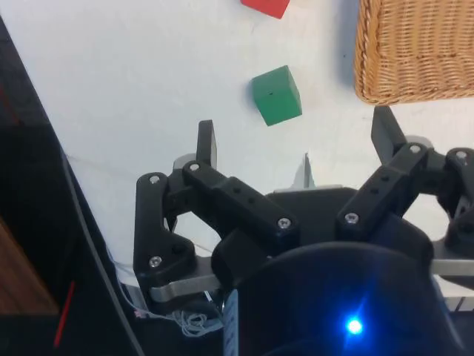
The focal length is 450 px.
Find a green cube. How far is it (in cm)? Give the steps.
Position in the image: (276, 96)
Endpoints: (266, 73), (285, 120)
Apparent size = √((285 - 266)² + (120 - 73)²) = 51 px
True size ≈ 6.8 cm
Distance = focal length · true size / apparent size = 450 · 6.8 / 51 = 60.0 cm
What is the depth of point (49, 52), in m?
0.587
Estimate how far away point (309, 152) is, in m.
0.700
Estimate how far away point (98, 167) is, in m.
0.732
